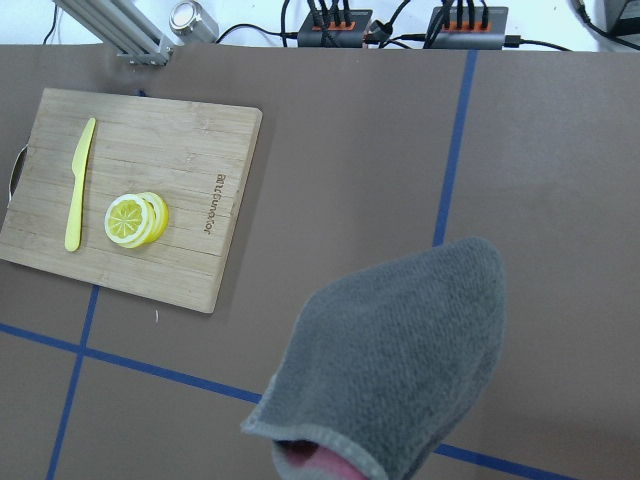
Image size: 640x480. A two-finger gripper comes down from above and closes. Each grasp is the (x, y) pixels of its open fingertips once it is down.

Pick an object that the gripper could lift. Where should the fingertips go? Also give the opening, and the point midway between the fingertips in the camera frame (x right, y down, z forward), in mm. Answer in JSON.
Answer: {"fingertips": [[128, 256], [152, 185]], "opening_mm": 89, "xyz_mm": [-213, -21, 546]}

